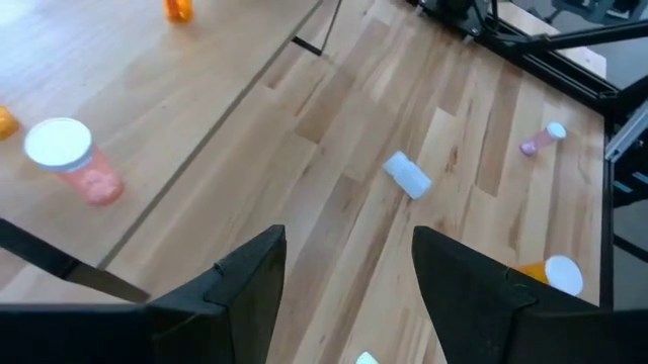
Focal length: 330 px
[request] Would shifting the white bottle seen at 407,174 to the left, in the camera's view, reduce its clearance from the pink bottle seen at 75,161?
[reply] yes
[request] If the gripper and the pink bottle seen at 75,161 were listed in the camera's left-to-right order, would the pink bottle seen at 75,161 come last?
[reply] no
